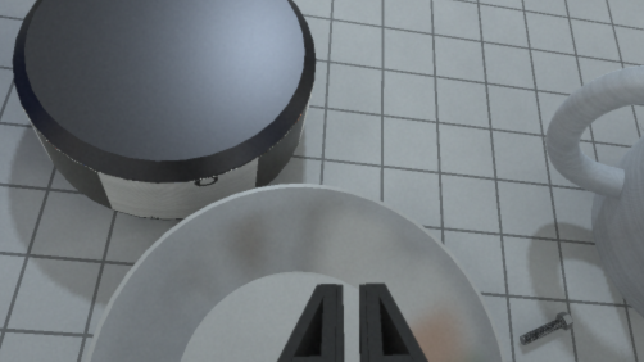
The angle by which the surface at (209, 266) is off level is 48 degrees.
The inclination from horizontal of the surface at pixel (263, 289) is 0 degrees.
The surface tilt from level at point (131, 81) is 0 degrees.
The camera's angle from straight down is 26 degrees.
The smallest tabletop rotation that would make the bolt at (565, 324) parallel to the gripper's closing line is 23 degrees.
